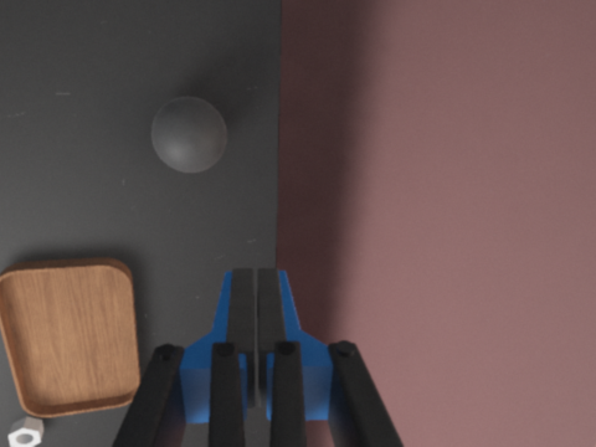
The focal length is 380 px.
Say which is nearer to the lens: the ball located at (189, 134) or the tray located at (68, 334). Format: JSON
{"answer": "ball"}
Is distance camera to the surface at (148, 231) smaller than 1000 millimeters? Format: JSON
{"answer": true}
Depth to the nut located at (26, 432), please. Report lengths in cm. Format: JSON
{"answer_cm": 43.8}
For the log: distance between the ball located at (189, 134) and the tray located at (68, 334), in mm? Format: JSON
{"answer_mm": 286}
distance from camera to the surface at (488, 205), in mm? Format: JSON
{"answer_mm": 372}
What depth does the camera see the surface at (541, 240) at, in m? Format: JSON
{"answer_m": 0.325}
